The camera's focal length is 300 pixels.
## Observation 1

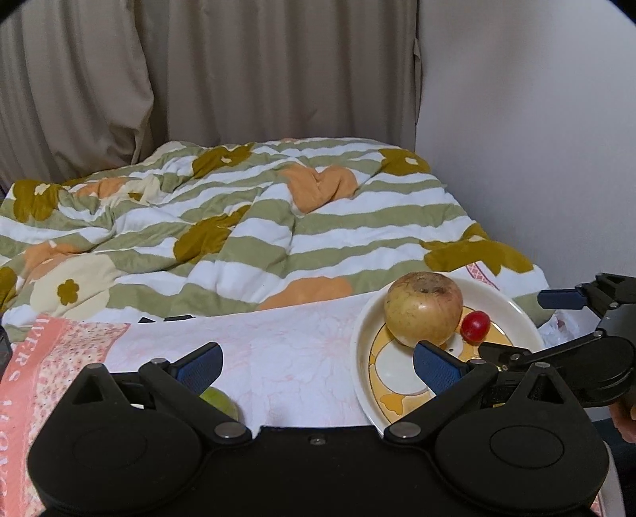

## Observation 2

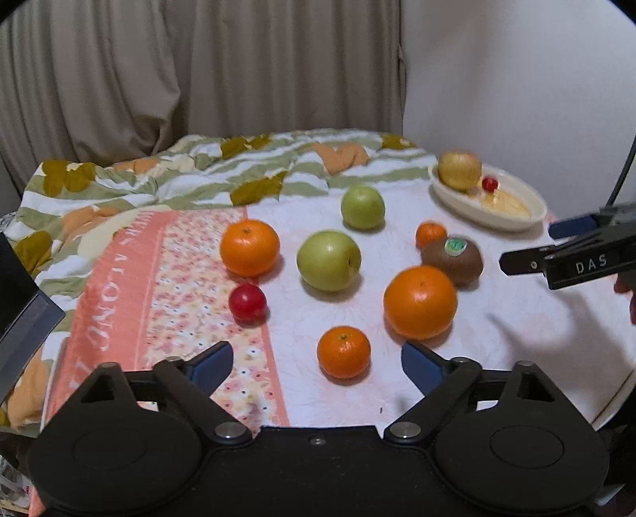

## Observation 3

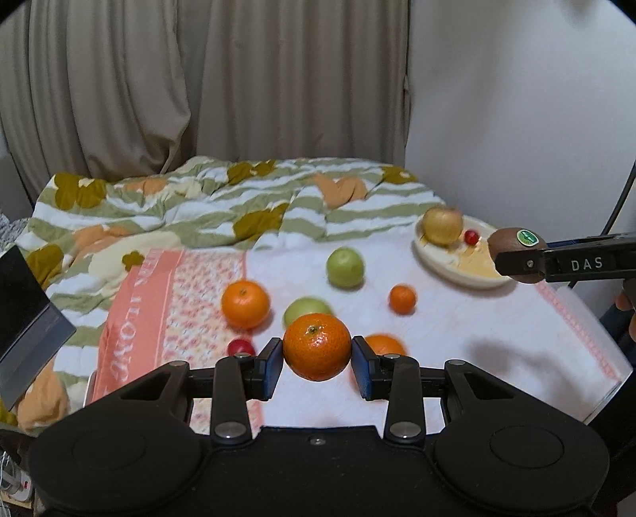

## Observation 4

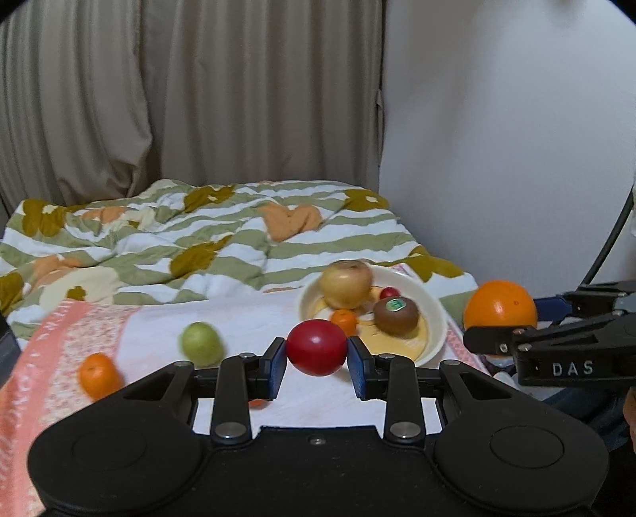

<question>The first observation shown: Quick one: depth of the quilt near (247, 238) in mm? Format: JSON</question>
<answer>{"value_mm": 603}</answer>
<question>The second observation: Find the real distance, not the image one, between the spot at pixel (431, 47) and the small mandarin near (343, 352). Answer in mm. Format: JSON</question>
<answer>{"value_mm": 1404}</answer>
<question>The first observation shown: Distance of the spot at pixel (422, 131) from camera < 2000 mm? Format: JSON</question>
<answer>{"value": true}</answer>
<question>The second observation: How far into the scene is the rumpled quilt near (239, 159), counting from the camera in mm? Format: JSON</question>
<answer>{"value_mm": 990}</answer>
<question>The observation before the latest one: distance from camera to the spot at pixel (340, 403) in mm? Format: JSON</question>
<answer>{"value_mm": 270}</answer>
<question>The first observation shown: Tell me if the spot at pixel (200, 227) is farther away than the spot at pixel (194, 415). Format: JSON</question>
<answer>{"value": true}</answer>
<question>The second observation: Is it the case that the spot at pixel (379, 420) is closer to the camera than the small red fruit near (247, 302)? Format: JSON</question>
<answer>{"value": true}</answer>
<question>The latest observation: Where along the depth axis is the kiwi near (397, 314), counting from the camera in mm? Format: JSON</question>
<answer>{"value_mm": 363}</answer>
